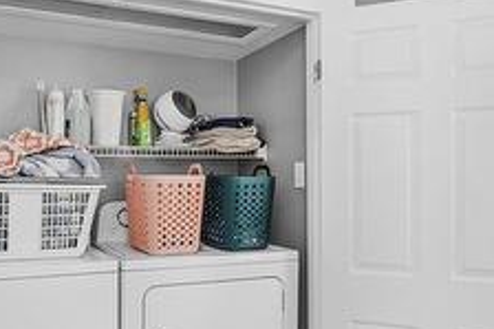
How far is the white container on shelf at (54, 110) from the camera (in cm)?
225.0
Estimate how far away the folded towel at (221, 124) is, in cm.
240.2
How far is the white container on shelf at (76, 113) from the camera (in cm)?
230.3
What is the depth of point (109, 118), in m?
2.307
